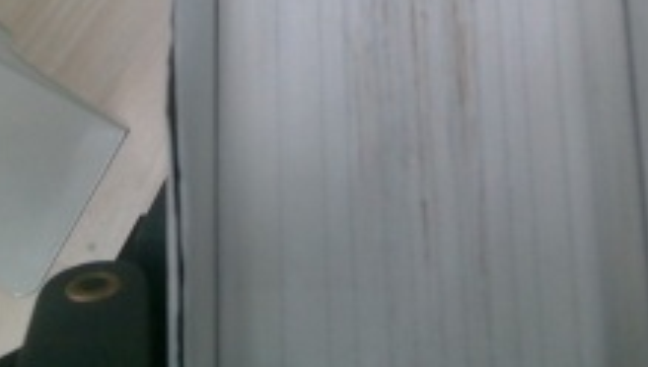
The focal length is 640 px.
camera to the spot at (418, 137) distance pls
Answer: The camera is 2.6 in from the spot at (418, 137).
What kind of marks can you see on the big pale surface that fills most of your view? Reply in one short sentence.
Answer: It has thin lengthwise lines with some brownish streaks near the upper middle.
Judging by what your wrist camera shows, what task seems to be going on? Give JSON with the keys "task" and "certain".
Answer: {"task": "possibly approaching or handling the large pale, lined object that is very close to the camera", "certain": false}
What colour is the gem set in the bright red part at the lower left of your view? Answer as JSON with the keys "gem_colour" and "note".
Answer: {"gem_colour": null, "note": "The part at the lower left is dark, nearly black, not bright red, and it has a brassy ring on it rather than a gem."}
